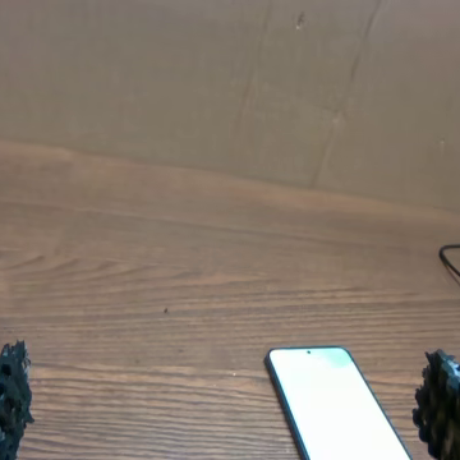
Along where the gripper points, the separation between its tips and the phone located at column 340, row 426 is 127 millimeters.
Looking through the wrist camera, the vertical separation between the gripper's forward line and the phone located at column 340, row 426 is 176 millimeters down.
In the photo, the phone located at column 340, row 426 is found to the right of the gripper.
